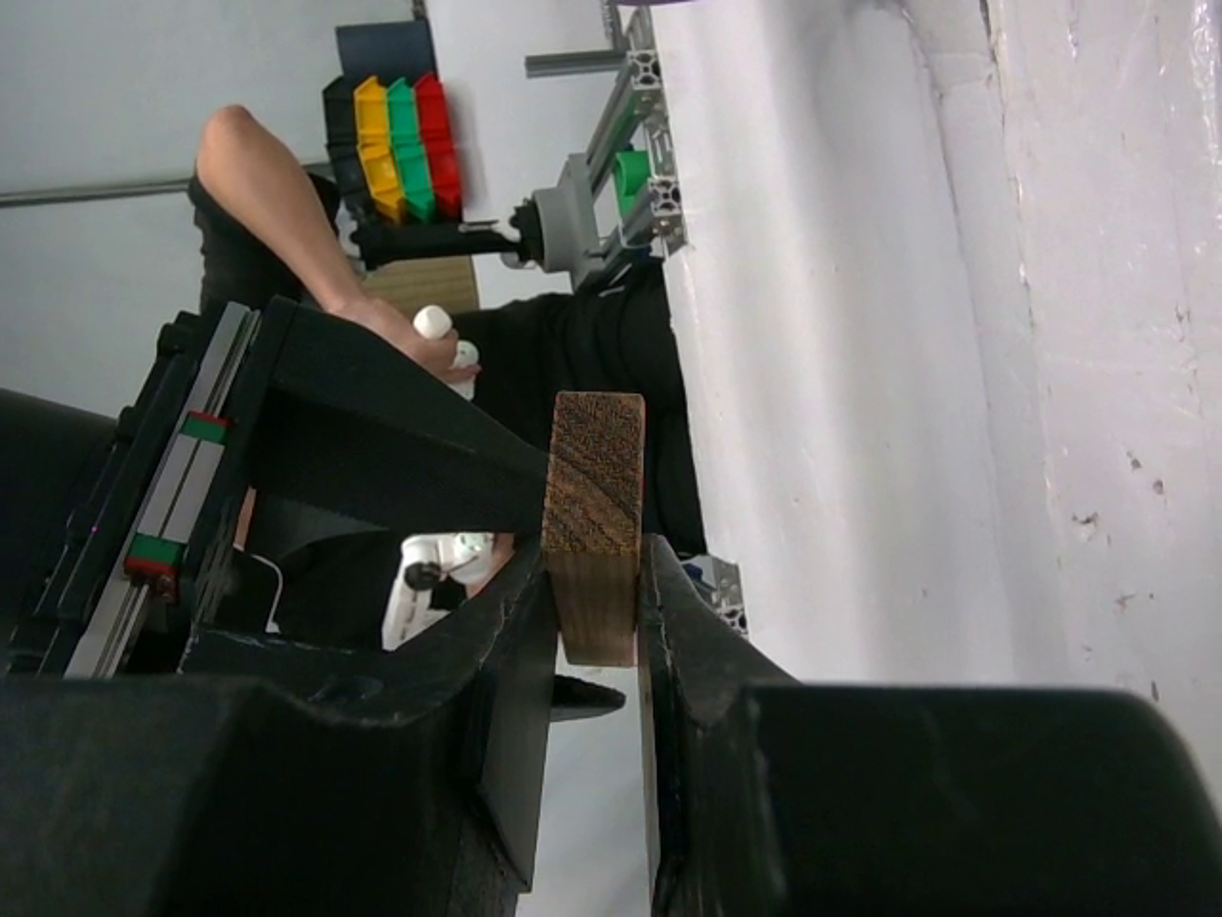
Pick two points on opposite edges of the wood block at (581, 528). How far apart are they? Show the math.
Actual size ≈ 1.5 cm
Edge pixels: (543, 526), (640, 531)
Size in pixels = √((640 - 543)² + (531 - 526)²) = 97 px
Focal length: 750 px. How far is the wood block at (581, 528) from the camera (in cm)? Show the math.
Distance = focal length · actual size / size in pixels = 750 · 1.5 / 97 = 11.6 cm
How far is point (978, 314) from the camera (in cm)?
35.2
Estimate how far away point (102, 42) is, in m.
2.050
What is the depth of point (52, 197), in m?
2.076
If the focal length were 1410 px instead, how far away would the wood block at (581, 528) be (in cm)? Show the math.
Distance = focal length · actual size / size in pixels = 1410 · 1.5 / 97 = 21.8 cm
